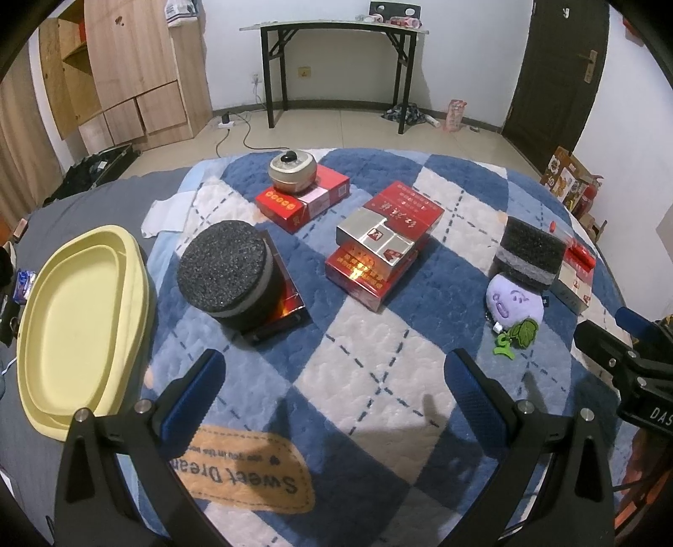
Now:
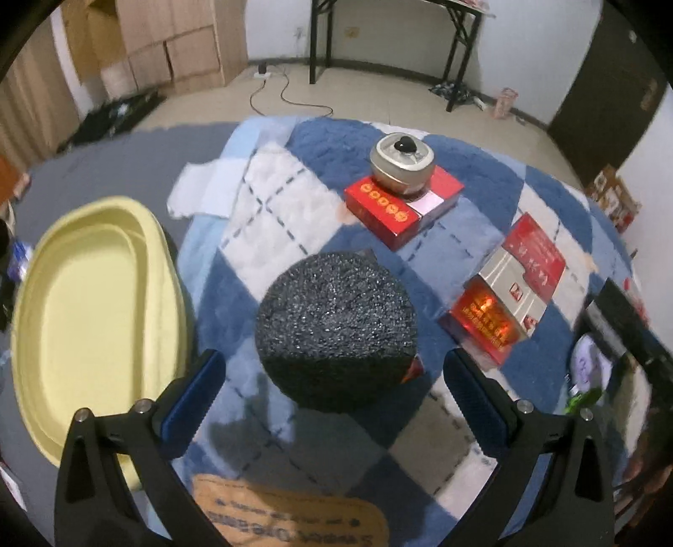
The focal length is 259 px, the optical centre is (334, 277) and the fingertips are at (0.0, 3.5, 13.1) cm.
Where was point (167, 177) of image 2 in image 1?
[141, 212]
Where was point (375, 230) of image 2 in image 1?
[278, 222]
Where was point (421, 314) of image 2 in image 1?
[313, 273]
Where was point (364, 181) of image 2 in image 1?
[269, 189]
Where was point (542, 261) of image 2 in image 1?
[410, 211]
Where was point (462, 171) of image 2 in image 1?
[360, 169]
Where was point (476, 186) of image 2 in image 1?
[371, 178]
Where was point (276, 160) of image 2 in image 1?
[214, 189]
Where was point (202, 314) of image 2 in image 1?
[162, 294]
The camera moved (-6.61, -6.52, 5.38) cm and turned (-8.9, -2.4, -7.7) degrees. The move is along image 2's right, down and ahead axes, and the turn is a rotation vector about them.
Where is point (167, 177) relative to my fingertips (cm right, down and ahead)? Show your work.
In image 1: (141, 212)
Lens distortion: too large to triangulate
Depth by eye ≈ 21.3 cm
Right of the camera ≈ -17.4 cm
Down from the camera ≈ -10.4 cm
Offset = (right, down, depth) - fingertips = (-17.4, -10.4, 21.3) - (0.0, 3.5, 13.1) = (-17.4, -13.9, 8.2) cm
Between the fingers? no
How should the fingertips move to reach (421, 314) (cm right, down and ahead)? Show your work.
In image 1: (313, 273)
Lens distortion: small
Without the rotation = (313, 273) rotated by (8.9, 2.4, 7.7) degrees = (327, 230)
Shift in x = 327 - 421 = -94 px
Pixels from centre = 327 - 334 = -7 px
Depth = (focal length · move right - pixels from centre · move ahead) / shift = (259 · (-6.61) - (-7) · 5.38) / (-94) = (-1711.99 - (-37.66)) / (-94) = -1674.33 / (-94) = 17.8 cm
Right of the camera ≈ 6.3 cm
Down from the camera ≈ 2.6 cm
Offset = (right, down, depth) - fingertips = (6.3, 2.6, 17.8) - (0.0, 3.5, 13.1) = (6.3, -0.9, 4.7) cm
Between the fingers? no
